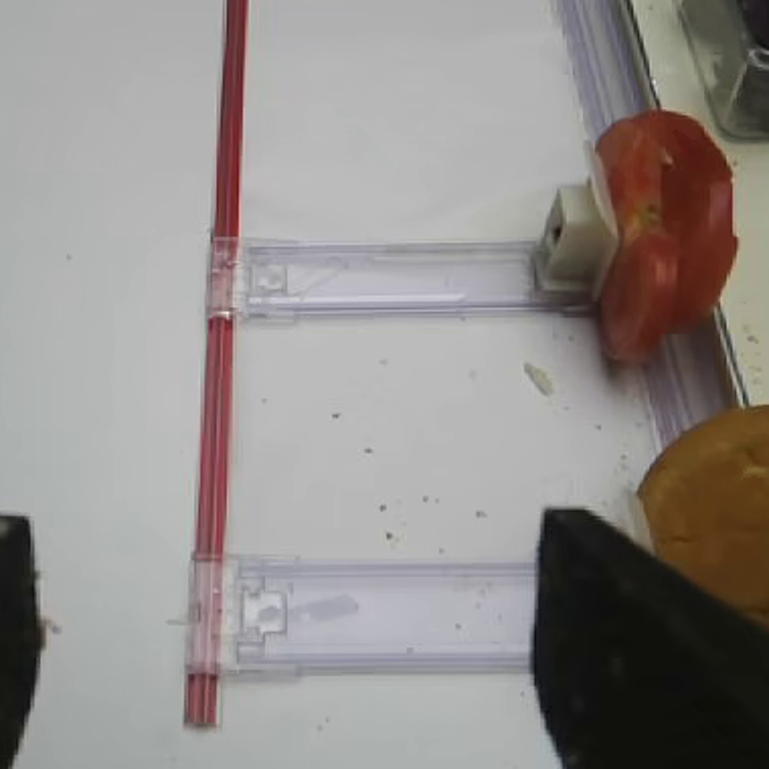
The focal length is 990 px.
For alignment with the tomato slice at (666,171), the direction of travel is right.
Looking down the gripper's axis, the fingertips are behind the tomato slice at (666,171) by 25.3 centimeters.
